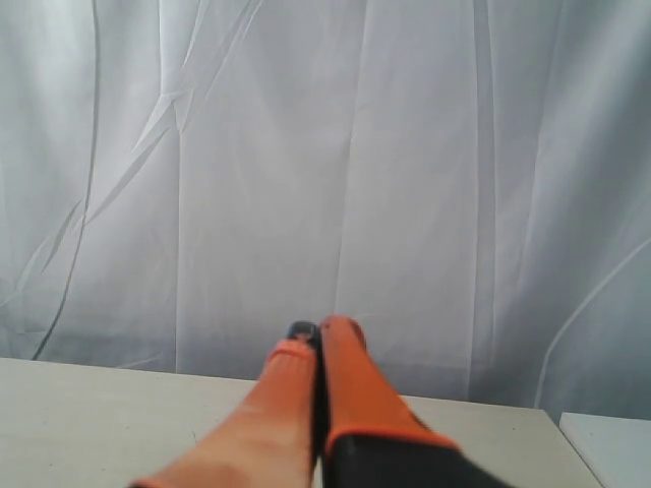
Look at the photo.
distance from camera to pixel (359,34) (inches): 26.7
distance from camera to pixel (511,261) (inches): 29.2
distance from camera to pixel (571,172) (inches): 27.8
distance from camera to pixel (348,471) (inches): 2.5
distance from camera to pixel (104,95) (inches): 28.5
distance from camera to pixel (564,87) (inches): 26.7
